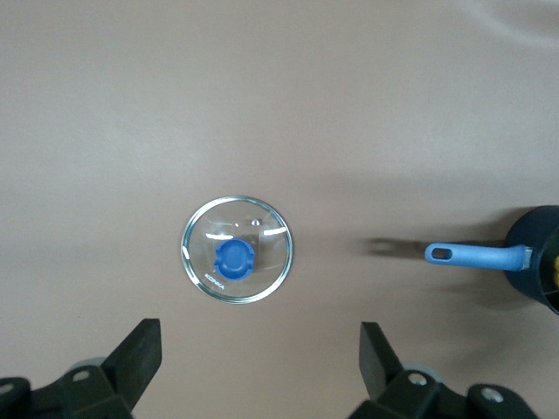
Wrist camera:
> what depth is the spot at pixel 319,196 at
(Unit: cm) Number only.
53.0
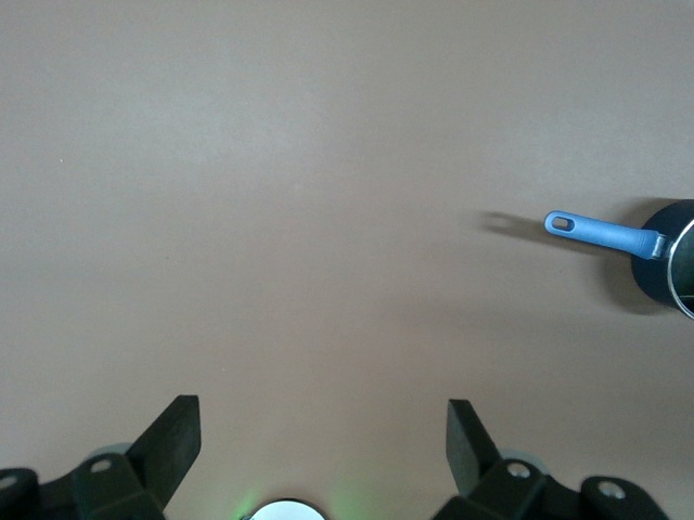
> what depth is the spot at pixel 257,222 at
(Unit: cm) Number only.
62.5
